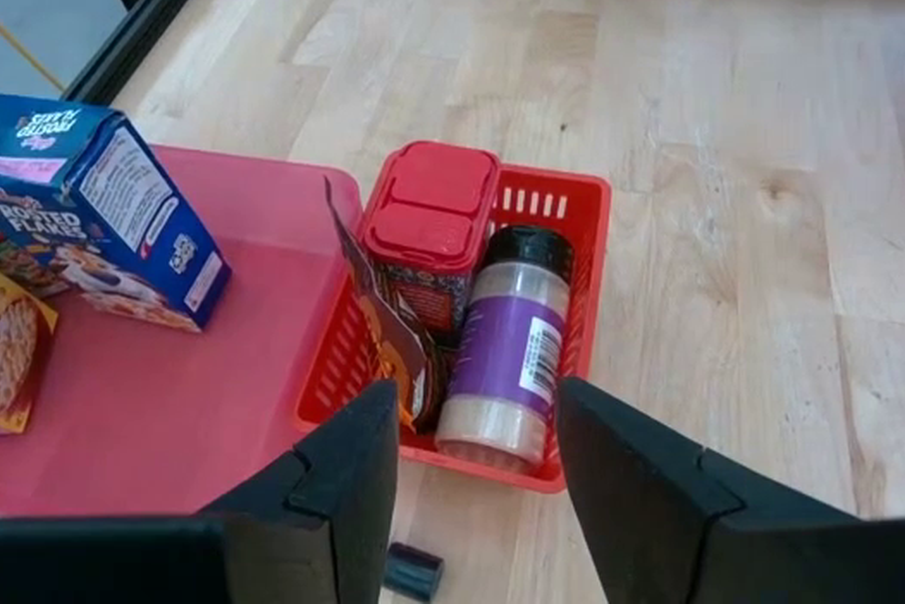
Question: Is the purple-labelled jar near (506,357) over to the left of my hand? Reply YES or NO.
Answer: NO

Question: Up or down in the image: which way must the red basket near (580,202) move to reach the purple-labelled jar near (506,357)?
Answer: down

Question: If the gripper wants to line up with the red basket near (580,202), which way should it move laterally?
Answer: right

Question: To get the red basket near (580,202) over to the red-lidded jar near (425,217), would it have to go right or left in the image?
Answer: left

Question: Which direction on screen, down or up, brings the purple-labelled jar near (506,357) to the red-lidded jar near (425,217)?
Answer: up

